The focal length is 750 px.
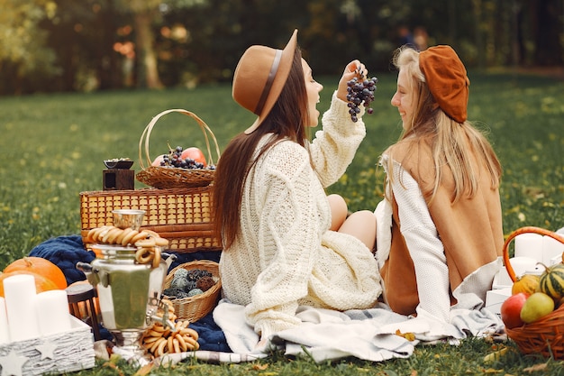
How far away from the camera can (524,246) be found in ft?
12.7

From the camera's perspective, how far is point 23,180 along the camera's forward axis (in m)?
7.61

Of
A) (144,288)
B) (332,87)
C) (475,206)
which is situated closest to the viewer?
(144,288)

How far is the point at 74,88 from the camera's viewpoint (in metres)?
25.8

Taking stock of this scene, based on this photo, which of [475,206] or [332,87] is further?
[332,87]

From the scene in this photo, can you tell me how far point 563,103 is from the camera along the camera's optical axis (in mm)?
12797

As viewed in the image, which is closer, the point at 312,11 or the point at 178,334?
the point at 178,334

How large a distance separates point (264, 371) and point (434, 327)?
2.59ft

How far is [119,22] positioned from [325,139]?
22.5m

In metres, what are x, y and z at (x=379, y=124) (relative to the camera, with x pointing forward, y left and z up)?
(11.45, -1.49, 0.96)

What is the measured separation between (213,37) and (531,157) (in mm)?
19447

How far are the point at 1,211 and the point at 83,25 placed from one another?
2048 cm

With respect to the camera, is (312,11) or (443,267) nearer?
(443,267)

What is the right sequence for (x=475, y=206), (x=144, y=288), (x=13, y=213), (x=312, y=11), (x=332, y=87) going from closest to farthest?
1. (x=144, y=288)
2. (x=475, y=206)
3. (x=13, y=213)
4. (x=332, y=87)
5. (x=312, y=11)

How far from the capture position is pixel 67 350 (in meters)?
2.93

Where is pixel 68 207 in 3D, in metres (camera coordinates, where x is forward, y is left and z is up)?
(6.22, 1.77, -0.16)

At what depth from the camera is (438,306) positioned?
3326 millimetres

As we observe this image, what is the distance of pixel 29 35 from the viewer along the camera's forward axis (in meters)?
23.3

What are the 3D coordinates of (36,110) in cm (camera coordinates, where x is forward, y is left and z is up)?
(1617, 530, 167)

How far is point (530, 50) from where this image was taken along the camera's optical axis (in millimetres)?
30531

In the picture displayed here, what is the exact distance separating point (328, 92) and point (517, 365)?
14.4m

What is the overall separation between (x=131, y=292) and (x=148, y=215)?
1291 mm

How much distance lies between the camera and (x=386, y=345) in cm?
309
